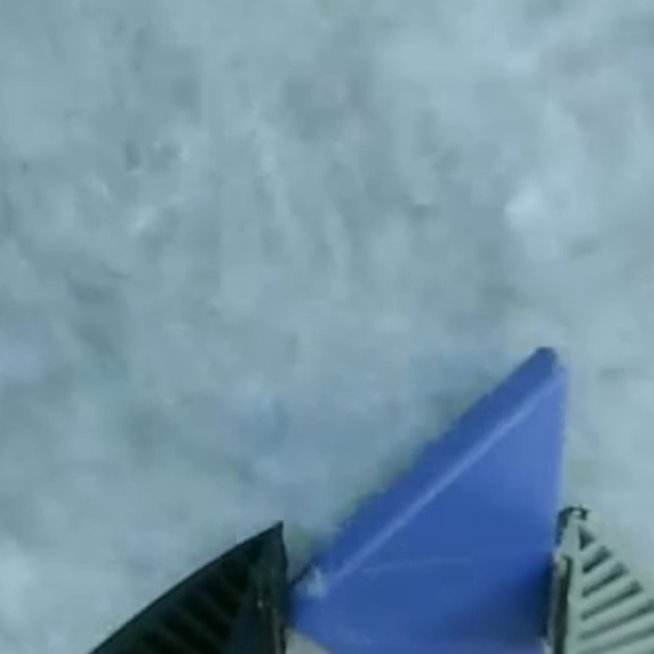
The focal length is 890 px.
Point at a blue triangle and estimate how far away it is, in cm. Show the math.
Location: (428, 593)
Edge pixels: (335, 540), (550, 561)
Span in pixels = √((550 − 335)² + (561 − 540)²) = 216 px
Real span ≈ 2.8 cm
Depth = focal length × real span / span in pixels = 890 × 2.8 / 216 = 11.5 cm
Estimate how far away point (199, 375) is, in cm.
10.2
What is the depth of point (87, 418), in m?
0.10
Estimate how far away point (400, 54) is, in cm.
8.4
